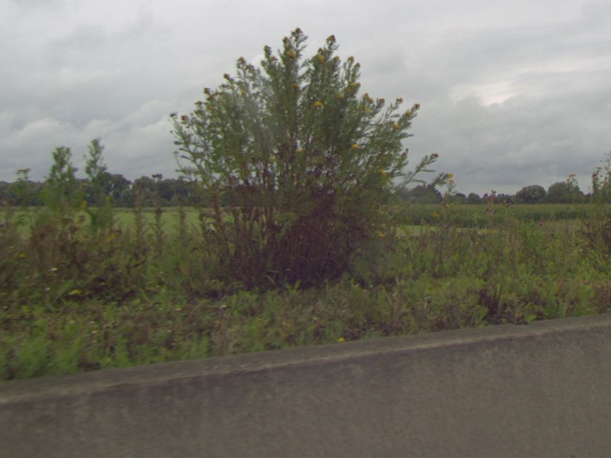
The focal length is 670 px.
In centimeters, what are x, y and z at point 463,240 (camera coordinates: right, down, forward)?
(117, 8, 493)

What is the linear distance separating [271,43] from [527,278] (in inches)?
93.2

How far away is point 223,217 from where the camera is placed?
4749mm

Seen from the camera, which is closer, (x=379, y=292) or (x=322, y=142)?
(x=379, y=292)

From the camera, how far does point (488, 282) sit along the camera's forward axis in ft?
14.1

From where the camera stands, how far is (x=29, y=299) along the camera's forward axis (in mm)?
3534

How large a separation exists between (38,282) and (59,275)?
4.6 inches

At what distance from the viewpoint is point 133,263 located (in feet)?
14.0

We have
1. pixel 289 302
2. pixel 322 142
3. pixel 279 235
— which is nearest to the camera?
pixel 289 302

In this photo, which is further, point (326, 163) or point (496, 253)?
point (496, 253)

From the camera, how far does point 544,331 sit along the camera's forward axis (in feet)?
9.22

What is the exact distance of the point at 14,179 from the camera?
4.23 meters

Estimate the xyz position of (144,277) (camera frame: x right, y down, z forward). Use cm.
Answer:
(-94, 27, 405)

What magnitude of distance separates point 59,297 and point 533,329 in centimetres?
240

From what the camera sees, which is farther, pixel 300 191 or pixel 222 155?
pixel 222 155

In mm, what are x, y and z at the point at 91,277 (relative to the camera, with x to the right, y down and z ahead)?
(-1299, 278, 4210)

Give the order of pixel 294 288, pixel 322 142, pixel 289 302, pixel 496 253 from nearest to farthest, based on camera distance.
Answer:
pixel 289 302 → pixel 294 288 → pixel 322 142 → pixel 496 253

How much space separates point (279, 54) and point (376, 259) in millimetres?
1462

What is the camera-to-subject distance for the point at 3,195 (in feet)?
12.0

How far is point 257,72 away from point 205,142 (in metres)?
0.59

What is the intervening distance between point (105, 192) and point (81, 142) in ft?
1.02

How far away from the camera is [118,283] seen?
12.6ft

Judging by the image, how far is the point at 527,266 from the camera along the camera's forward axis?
16.5 ft
